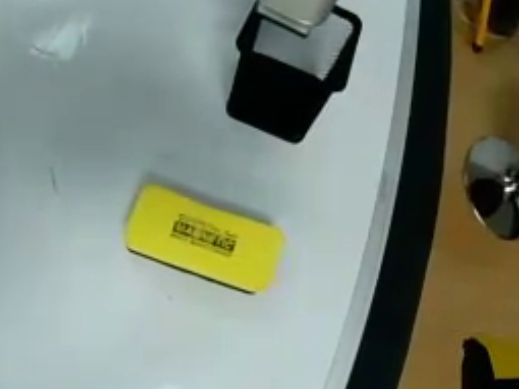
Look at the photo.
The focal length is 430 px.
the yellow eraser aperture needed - 0.05m
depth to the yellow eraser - 0.30m
